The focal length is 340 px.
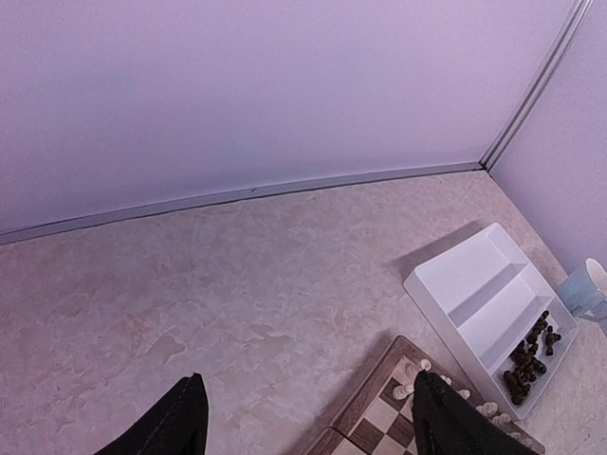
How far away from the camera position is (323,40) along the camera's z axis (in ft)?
1.238

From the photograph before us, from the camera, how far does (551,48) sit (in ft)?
1.772

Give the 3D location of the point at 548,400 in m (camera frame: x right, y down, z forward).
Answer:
(0.383, 0.271, 0.378)

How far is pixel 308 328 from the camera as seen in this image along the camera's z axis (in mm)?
388

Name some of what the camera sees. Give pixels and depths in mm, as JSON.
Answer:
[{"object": "pale cup", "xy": [587, 290], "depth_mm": 429}]

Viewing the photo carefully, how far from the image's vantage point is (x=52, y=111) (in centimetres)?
28.7

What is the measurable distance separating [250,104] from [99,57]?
20.3 centimetres

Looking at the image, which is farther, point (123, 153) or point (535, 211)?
point (535, 211)

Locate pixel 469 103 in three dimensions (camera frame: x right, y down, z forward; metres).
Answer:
(0.339, -0.255, 0.598)

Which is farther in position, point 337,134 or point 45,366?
point 337,134

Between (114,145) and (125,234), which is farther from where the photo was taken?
(125,234)

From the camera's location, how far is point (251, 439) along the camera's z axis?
11.38 inches

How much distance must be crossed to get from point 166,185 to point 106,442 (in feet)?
1.142

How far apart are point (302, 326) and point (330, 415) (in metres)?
0.111

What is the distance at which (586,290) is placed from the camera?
0.431 metres

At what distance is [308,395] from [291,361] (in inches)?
1.72

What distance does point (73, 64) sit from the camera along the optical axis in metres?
0.263

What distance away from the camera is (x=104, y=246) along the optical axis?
1.260 feet
